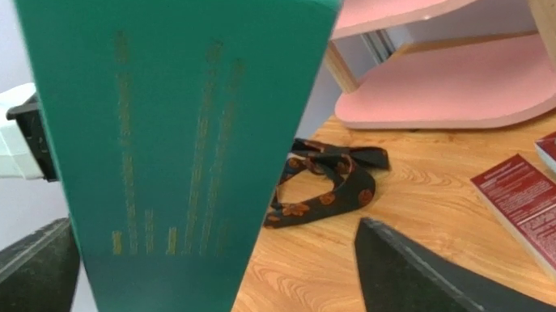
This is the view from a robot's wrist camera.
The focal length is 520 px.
- What's the camera's distance to pixel (243, 233)?
1. 11.5 centimeters
2. 24.7 centimeters
- 1. 11.5 centimeters
- How far do you reckon pixel (358, 2) is from pixel (533, 253)?
1. 42.8 centimeters
2. 86.5 centimeters
3. 174.8 centimeters
4. 353.0 centimeters
- 1. 42.8 centimeters
- What's the z-distance of pixel (545, 18) from the camera?
1. 31.3 centimeters
2. 62.7 centimeters
3. 125.5 centimeters
- 2. 62.7 centimeters
- Could you check which is nearer to the camera, pixel (362, 229) or pixel (533, 253)?
1. pixel (533, 253)
2. pixel (362, 229)
- 2. pixel (362, 229)
- Of pixel (358, 2) and pixel (483, 38), which has the smaller depth?
1. pixel (358, 2)
2. pixel (483, 38)
- 1. pixel (358, 2)
- Let me know the depth of pixel (18, 257).
1. 10.4 centimeters
2. 22.6 centimeters
- 1. 10.4 centimeters
